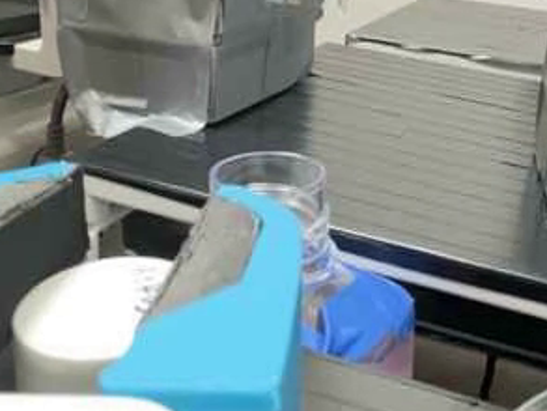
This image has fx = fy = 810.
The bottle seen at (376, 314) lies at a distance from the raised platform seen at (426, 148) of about 128 mm.
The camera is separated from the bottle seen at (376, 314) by 245 mm.
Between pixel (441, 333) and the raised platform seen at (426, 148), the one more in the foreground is pixel (441, 333).
